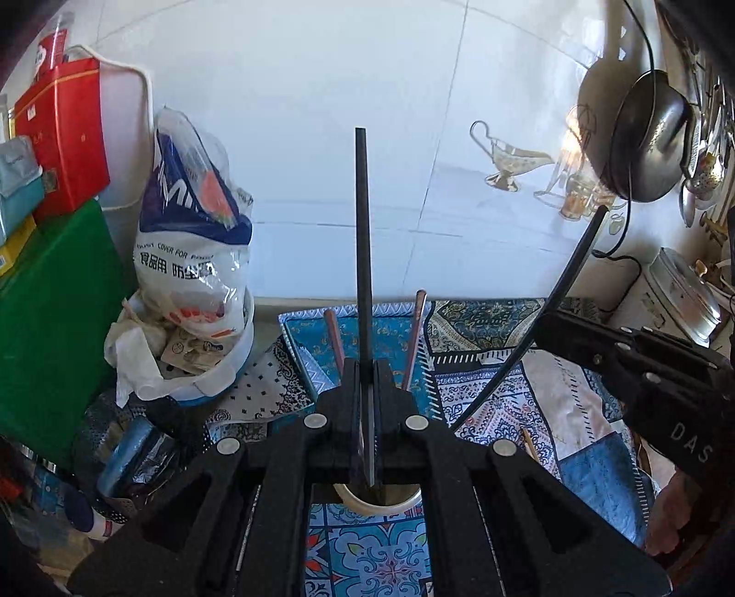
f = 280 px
[request] Point <556, 147> or point <287, 82>, farther from camera?
[reply] It would be point <556, 147>.
[request] Point <228, 306> or point <339, 455>, farther from camera?
[reply] It would be point <228, 306>.
[request] Point <204, 129> or point <480, 163>, farther from camera?
[reply] It would be point <480, 163>.
[request] I want to know how far point <467, 160> is from the camera.
[reply] Estimated at 11.3 inches.
[request] Point <556, 147> and point <480, 163>: distance?
[reply] It's about 4.7 inches.
[request] Estimate the true distance between point <339, 455> and point <467, 160>.
[reply] Just about 12.6 inches.
[request] Using depth, how far is point <287, 82> from point <228, 306>?
[reply] I'd say 9.2 inches.
